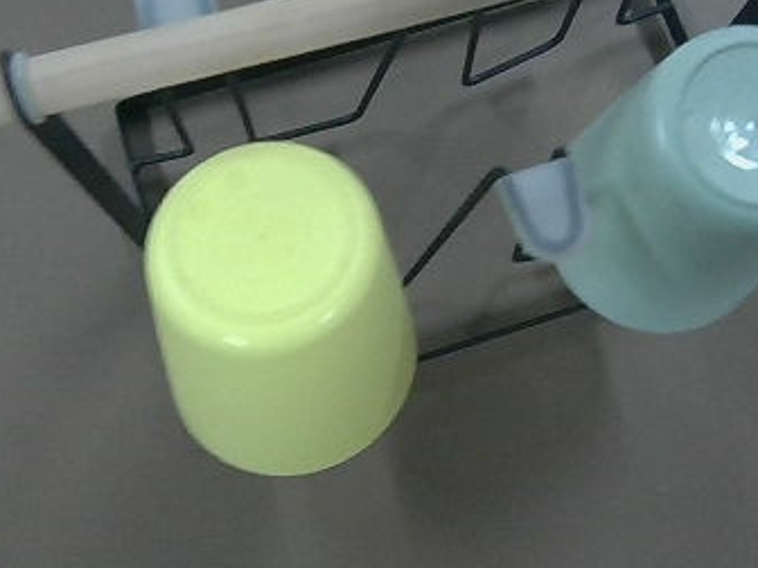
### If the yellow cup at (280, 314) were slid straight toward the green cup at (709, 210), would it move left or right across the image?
Right.

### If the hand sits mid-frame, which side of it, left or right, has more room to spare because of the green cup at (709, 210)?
Left.

